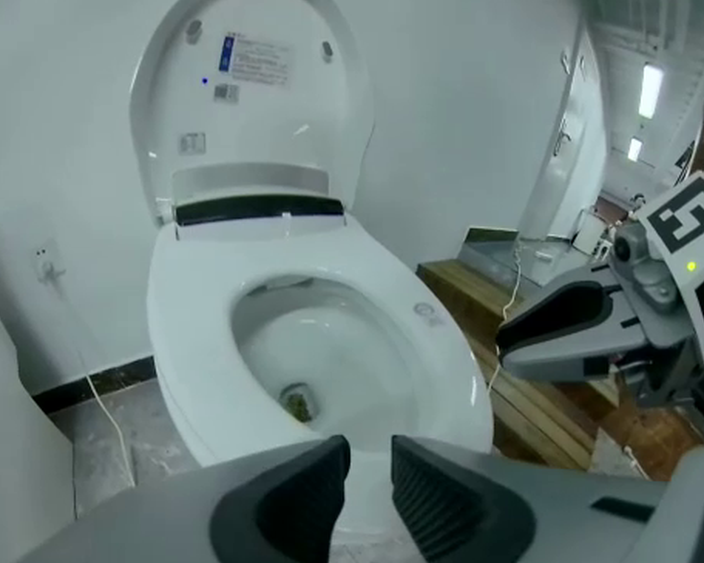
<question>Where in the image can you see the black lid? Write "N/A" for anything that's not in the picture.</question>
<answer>N/A</answer>
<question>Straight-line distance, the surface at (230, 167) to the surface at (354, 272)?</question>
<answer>Estimated: 0.298 meters.</answer>
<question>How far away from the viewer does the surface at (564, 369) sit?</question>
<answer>The depth is 0.101 meters.</answer>
